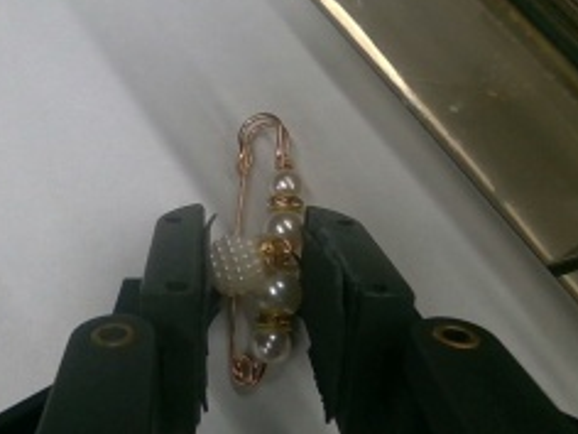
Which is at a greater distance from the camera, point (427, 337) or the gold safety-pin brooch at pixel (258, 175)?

gold safety-pin brooch at pixel (258, 175)

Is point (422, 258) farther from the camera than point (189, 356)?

yes

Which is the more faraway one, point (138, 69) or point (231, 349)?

point (138, 69)

